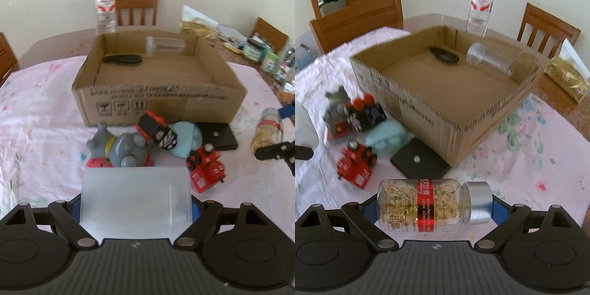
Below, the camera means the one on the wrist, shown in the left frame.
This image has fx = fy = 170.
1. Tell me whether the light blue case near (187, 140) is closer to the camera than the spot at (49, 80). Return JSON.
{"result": true}
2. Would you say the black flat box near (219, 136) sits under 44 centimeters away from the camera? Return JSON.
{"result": true}
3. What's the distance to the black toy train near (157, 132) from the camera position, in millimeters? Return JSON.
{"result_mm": 185}
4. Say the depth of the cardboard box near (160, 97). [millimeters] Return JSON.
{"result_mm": 215}
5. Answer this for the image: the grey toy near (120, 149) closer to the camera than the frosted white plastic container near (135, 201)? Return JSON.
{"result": false}
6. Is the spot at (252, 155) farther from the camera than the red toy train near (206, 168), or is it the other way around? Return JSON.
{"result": "spot at (252, 155)"}
